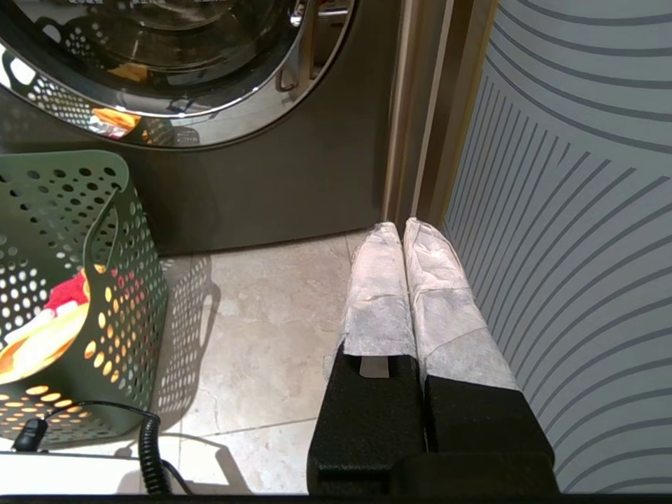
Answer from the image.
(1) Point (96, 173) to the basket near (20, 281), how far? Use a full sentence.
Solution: The straight-line distance between point (96, 173) and the basket near (20, 281) is 0.252m.
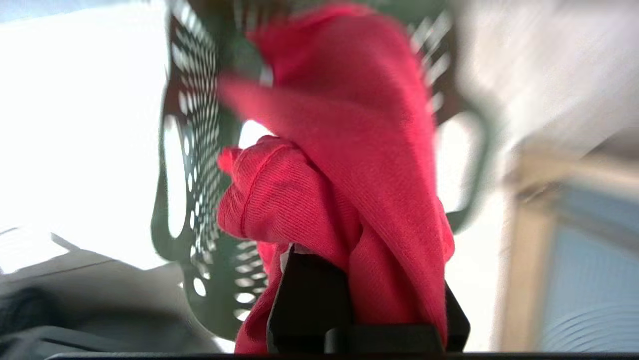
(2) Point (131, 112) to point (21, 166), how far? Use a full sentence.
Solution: The straight-line distance between point (131, 112) and point (21, 166) is 0.191m.
